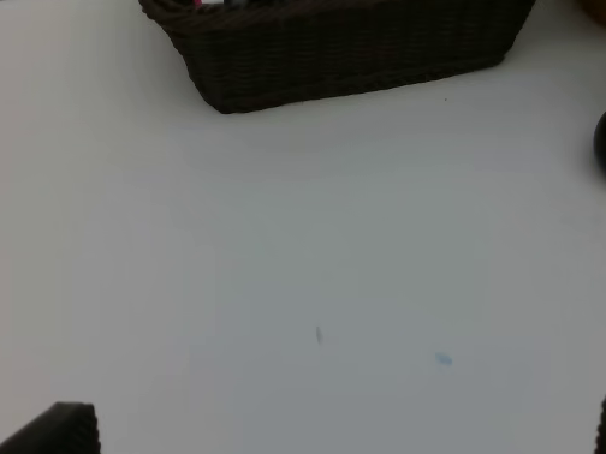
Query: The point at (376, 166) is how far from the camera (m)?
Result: 0.503 m
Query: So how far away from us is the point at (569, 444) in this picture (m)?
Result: 0.376 m
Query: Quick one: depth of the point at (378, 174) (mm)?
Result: 498 mm
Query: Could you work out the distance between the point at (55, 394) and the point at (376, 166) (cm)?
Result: 25.0 cm
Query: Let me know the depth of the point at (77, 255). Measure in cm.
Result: 46.0 cm
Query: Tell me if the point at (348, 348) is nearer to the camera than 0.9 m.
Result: yes
